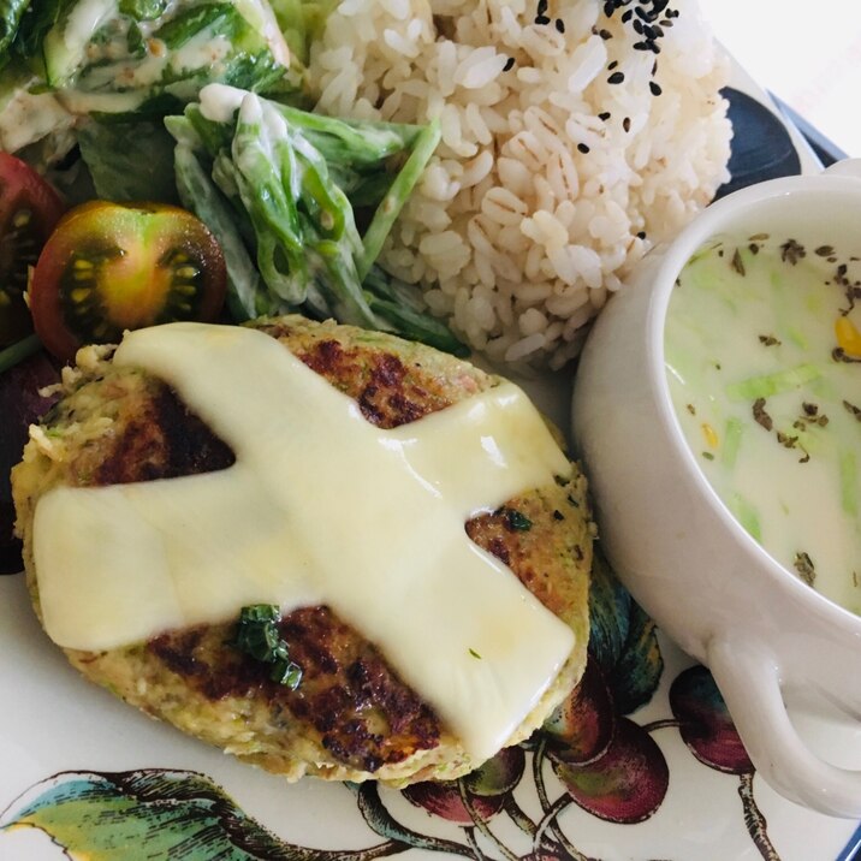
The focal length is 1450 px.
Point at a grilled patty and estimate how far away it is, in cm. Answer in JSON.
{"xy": [326, 648], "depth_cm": 22.2}
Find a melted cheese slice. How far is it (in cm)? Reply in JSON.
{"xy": [319, 529], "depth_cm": 22.1}
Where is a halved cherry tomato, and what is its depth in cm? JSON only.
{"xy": [123, 273], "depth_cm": 24.7}
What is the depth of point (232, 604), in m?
0.217
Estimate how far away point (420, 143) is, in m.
0.280
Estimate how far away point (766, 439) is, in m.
0.261
